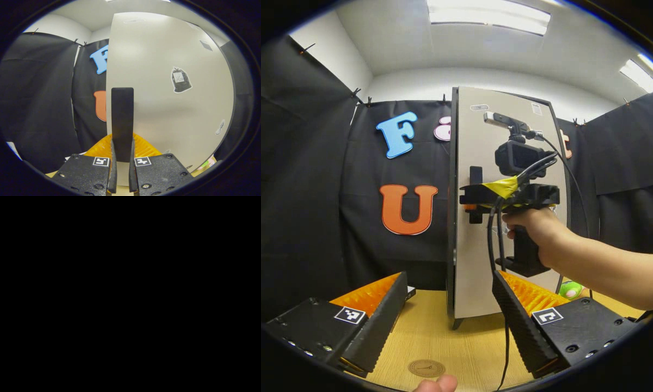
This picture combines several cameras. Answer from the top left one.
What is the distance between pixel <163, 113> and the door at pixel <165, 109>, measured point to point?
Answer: About 0.009 meters
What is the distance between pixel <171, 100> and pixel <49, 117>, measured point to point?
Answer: About 0.865 meters
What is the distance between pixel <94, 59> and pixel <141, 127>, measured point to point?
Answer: About 0.956 meters
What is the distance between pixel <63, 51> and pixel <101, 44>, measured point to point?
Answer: About 0.473 meters
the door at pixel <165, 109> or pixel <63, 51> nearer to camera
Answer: The door at pixel <165, 109>
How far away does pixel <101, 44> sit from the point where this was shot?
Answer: About 0.833 meters
